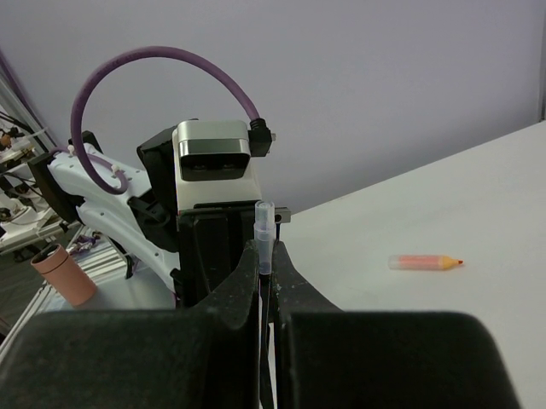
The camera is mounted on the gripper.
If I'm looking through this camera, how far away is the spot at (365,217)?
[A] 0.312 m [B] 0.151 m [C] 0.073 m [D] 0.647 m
[D] 0.647 m
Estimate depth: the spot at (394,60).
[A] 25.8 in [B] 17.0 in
[A] 25.8 in
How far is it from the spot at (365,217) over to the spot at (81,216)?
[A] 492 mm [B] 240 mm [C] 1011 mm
[A] 492 mm
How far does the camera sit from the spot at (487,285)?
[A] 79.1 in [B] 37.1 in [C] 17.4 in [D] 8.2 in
[C] 17.4 in
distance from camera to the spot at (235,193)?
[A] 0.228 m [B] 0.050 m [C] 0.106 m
[A] 0.228 m
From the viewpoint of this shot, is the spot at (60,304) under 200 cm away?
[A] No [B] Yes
[B] Yes
